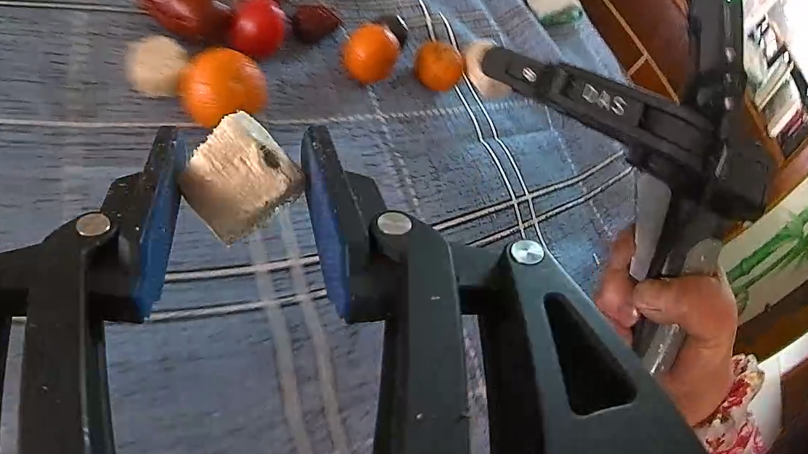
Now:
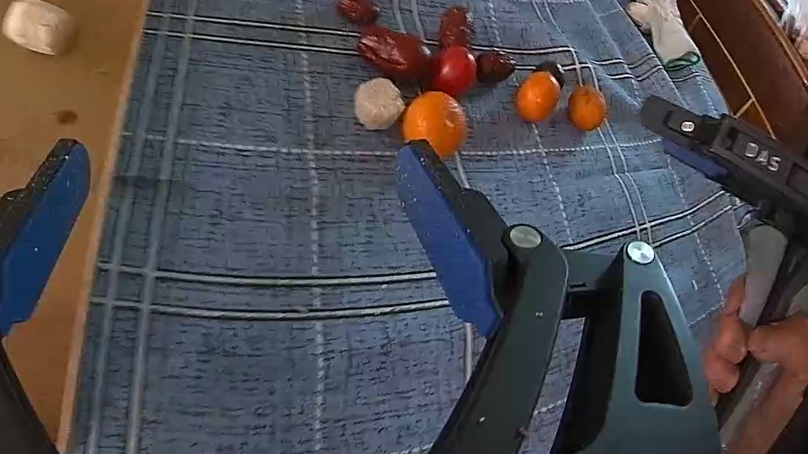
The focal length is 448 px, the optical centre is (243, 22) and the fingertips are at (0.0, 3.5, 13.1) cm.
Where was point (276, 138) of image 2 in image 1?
[34, 110]
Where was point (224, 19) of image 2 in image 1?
out of view
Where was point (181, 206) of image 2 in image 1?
out of view
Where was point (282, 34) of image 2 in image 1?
out of view
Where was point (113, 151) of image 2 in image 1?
out of view
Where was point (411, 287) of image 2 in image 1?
[199, 288]
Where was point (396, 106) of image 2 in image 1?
[172, 68]
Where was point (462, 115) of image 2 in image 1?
[262, 77]
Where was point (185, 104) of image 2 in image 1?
out of view
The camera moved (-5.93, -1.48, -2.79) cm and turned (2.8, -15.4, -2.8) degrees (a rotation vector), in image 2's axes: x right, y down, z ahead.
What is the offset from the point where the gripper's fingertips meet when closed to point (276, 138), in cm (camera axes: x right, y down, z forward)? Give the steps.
Same point in image 1: (34, 110)
Lens distortion: too large to triangulate
Depth ≈ 21.8 cm
Right of the camera ≈ 1.7 cm
Down from the camera ≈ 5.8 cm
Offset = (right, down, depth) - fingertips = (1.7, 5.8, 21.8) - (0.0, 3.5, 13.1) = (1.7, 2.3, 8.7) cm
Between the fingers? no
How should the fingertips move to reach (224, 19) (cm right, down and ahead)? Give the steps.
Same point in image 1: out of view, so can't triangulate
Depth ≈ 27.5 cm
Right of the camera = (x - centre x) × depth / focal length = (224 - 243) × 27.5 / 448 = -1.2 cm
Down from the camera = (y - centre y) × depth / focal length = (19 - 22) × 27.5 / 448 = -0.2 cm
Offset = (right, down, depth) - fingertips = (-1.2, -0.2, 27.5) - (0.0, 3.5, 13.1) = (-1.2, -3.7, 14.4) cm
Between the fingers? no
